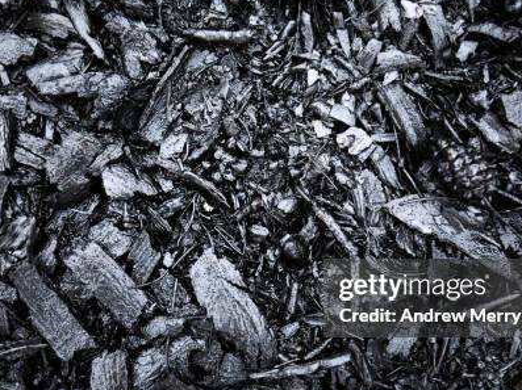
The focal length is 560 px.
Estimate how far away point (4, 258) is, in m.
0.281
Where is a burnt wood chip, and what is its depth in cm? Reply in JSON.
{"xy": [232, 306], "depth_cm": 28.0}
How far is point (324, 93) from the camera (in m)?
0.294
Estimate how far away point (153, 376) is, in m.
0.277
